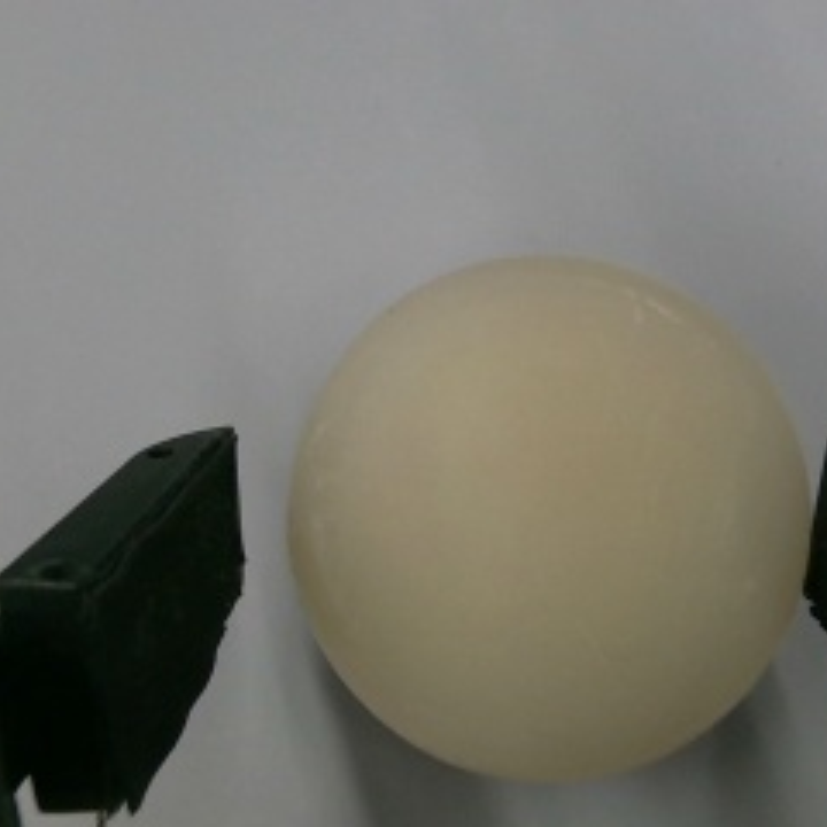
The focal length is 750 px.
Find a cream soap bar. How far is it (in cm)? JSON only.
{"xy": [549, 518], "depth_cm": 8.6}
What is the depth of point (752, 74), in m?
0.141
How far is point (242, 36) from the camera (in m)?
0.150
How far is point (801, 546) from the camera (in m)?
0.077
